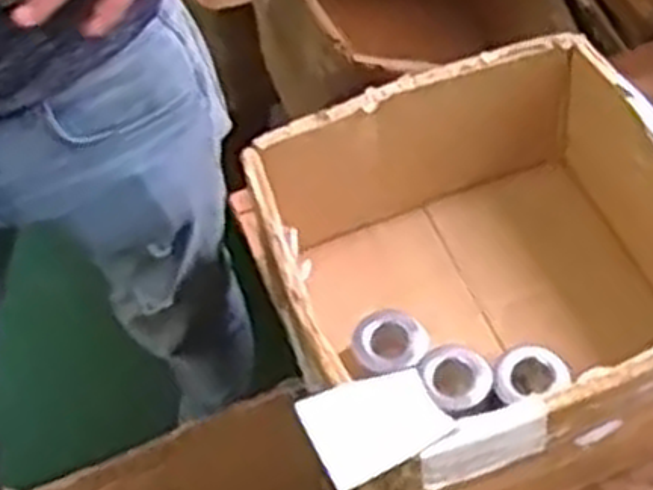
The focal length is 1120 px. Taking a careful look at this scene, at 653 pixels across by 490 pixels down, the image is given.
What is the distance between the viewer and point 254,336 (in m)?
1.35

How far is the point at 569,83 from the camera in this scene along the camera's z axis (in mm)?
991

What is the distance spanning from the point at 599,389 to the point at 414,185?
0.33m

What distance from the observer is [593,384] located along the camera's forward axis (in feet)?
2.51

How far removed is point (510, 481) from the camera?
81.5 centimetres

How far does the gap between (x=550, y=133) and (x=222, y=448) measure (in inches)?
16.30

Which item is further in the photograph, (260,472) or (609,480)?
(260,472)

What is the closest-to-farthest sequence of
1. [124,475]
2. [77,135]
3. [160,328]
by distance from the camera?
[77,135] < [124,475] < [160,328]

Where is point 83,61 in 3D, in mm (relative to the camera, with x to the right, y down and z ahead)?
(-175, -133, 820)

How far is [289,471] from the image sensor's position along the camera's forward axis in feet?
3.43

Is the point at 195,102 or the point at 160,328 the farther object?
the point at 160,328

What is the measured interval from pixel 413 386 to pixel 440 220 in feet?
1.06

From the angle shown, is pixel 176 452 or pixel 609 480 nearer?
pixel 609 480

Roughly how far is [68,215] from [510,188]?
15.79 inches

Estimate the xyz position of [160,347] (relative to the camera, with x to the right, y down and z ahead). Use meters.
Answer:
(-0.181, 0.111, 1.260)

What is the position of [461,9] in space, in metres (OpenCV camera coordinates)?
(0.178, -0.309, 1.455)

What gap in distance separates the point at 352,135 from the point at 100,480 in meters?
0.36

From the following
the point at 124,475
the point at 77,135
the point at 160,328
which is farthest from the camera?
the point at 160,328

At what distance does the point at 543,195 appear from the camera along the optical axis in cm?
102.9

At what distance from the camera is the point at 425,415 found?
29.57 inches

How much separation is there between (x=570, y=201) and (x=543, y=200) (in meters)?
0.03

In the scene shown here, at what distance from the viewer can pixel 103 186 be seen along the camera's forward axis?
0.94 m

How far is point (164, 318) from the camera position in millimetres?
1215
